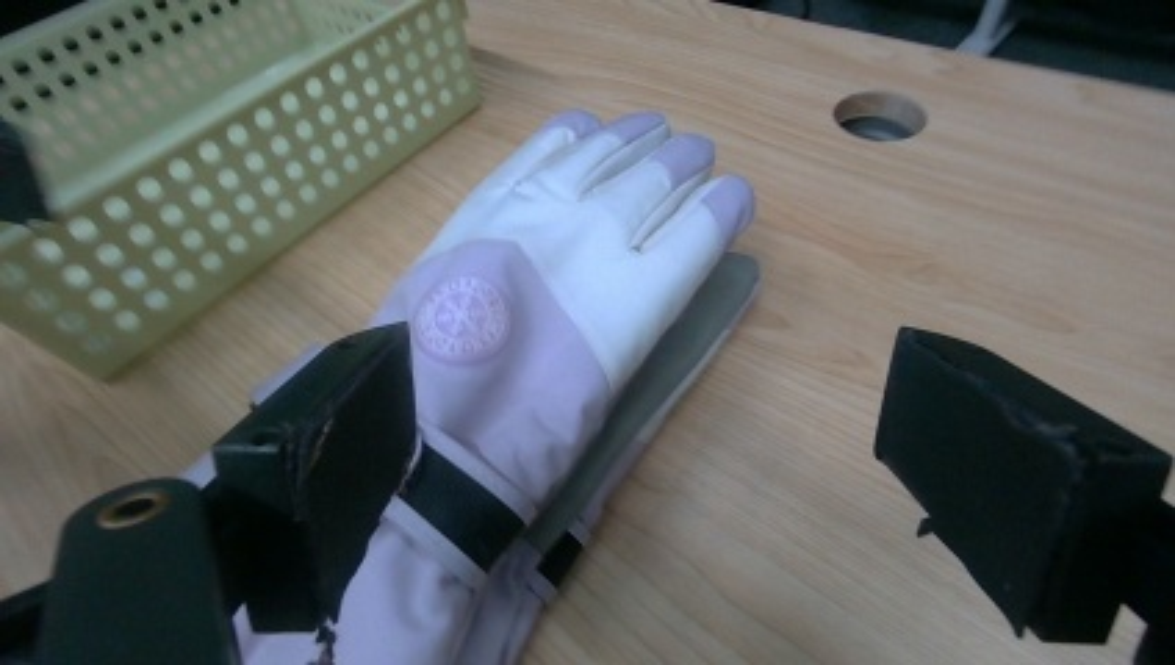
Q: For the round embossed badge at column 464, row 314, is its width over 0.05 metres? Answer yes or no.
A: no
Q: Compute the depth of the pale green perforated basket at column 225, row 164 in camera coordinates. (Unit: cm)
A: 28 centimetres
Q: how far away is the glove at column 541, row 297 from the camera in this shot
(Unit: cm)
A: 20 centimetres
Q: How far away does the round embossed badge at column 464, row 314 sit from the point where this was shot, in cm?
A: 18 centimetres
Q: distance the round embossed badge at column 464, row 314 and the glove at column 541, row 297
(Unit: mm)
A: 26 millimetres
